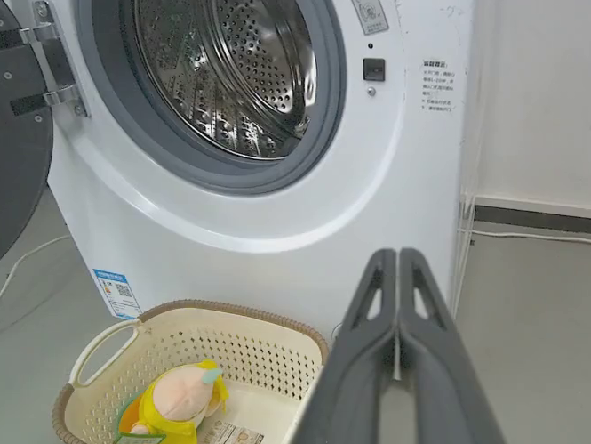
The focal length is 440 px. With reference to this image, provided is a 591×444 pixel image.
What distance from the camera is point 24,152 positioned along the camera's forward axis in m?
0.60

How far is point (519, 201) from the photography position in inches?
37.44

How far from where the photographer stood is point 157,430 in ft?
1.83

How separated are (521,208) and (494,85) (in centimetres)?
29.6

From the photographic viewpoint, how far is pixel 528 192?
934 millimetres

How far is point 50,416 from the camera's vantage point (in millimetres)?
739

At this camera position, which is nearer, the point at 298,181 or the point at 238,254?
the point at 298,181

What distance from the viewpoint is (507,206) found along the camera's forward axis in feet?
3.17

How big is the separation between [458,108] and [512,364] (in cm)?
48.2

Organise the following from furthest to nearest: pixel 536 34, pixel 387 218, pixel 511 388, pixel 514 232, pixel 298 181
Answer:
pixel 514 232 → pixel 536 34 → pixel 511 388 → pixel 298 181 → pixel 387 218

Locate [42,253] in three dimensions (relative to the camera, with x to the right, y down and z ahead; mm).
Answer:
(-602, 76, 1188)

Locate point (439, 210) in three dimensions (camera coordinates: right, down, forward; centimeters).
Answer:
(15.5, -1.4, 45.8)

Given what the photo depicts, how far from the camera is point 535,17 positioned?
2.490 ft

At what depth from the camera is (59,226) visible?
4.207ft

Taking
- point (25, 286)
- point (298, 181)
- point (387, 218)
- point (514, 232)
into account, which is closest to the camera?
point (387, 218)

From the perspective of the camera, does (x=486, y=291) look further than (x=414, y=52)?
Yes

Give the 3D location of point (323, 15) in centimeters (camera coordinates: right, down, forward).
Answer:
(2.8, -19.9, 42.9)

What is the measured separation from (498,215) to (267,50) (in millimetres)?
630

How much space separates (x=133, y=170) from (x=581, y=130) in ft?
2.72

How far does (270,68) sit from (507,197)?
0.59m

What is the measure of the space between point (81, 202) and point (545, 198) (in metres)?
0.91

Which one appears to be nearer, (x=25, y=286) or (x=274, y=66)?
(x=274, y=66)

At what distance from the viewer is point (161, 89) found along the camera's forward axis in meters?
0.66
